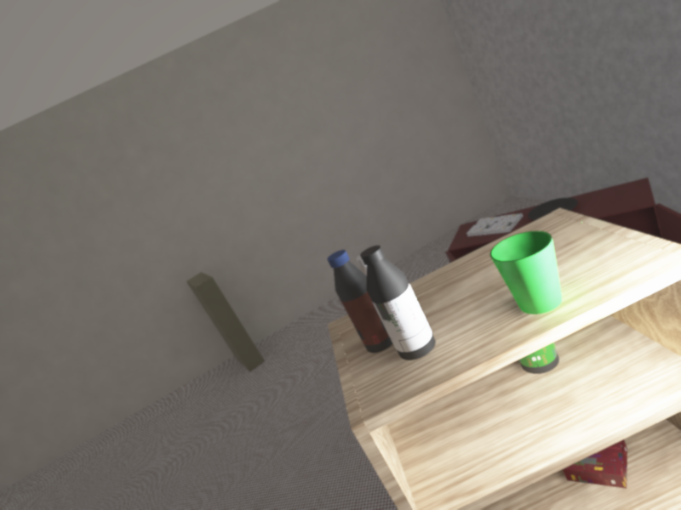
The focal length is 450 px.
Query: how far apart the bottle at (358,303) and the cup at (529,272)
Report lengths in inches.
Result: 9.1
Query: how far apart point (532,423) and point (464,252)
Report lengths in inches.
Result: 55.9
Query: how far apart point (479,303) and point (378,254)
Report lengths in inches.
Result: 7.7
Query: how far apart point (423,389) and point (477,295)
Report lengths in inches.
Result: 8.0
Query: What distance separates point (464,252) from the camera? Report lengths in inches.
Result: 80.5
Query: Camera distance of the cup at (529,272)? Report lengths in inches.
Result: 21.8
